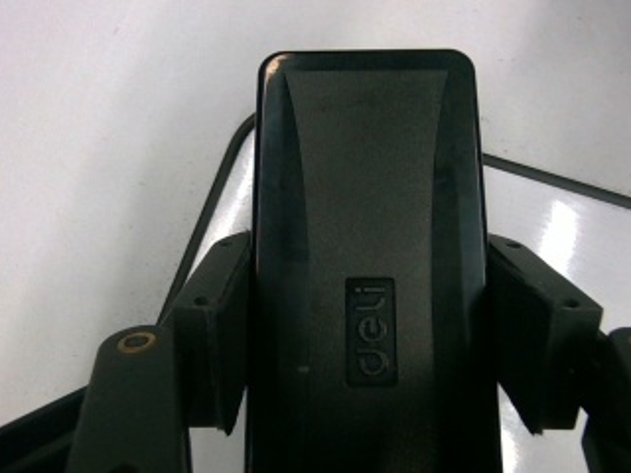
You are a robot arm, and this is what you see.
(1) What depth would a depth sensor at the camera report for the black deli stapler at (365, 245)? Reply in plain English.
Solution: 8.0 centimeters or so.
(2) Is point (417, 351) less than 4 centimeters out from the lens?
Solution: No
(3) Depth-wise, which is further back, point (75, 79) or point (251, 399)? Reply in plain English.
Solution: Point (75, 79) is farther.
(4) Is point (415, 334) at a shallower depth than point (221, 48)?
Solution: Yes
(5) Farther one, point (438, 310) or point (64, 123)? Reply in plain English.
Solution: Probably point (64, 123).
